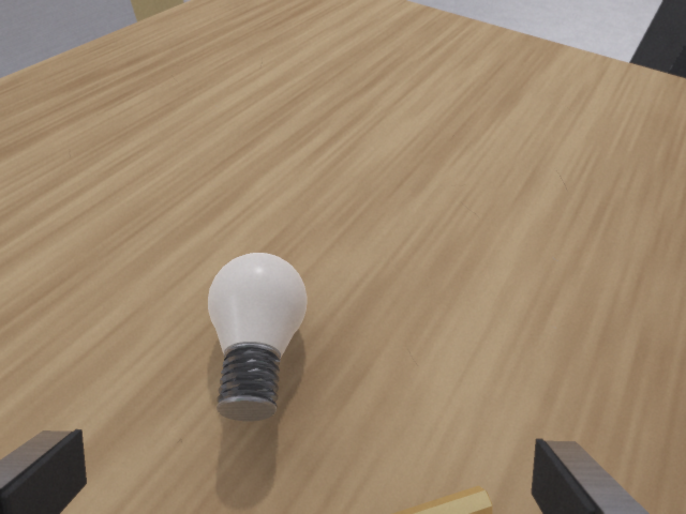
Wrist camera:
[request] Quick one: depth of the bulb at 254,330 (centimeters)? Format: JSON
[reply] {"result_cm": 13}
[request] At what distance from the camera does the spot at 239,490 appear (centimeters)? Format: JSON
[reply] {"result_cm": 12}
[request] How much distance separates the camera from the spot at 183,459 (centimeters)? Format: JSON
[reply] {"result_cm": 13}
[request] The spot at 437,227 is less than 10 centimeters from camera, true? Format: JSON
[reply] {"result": false}
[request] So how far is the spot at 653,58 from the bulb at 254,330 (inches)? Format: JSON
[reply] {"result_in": 90}
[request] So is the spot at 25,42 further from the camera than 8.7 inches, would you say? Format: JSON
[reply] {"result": true}
